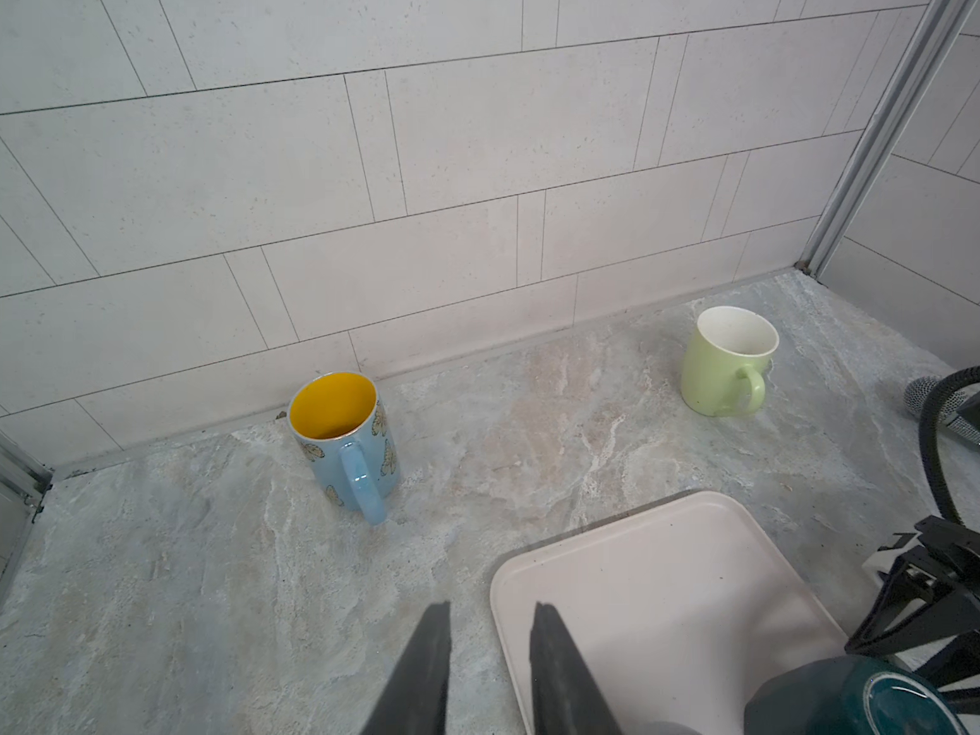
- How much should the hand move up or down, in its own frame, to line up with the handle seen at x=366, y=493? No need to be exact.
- The gripper should go 16cm down.
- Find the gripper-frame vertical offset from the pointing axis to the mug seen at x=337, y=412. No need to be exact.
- Go 14cm down.
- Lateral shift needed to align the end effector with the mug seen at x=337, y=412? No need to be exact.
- My estimate is 15cm to the left.
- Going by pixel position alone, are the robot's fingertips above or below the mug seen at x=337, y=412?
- The robot's fingertips appear below the mug seen at x=337, y=412 in the frame.
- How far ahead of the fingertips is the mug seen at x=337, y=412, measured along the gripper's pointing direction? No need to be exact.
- Looks like 32cm.
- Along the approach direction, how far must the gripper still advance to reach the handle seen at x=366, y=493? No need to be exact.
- 22cm in the pointing direction.
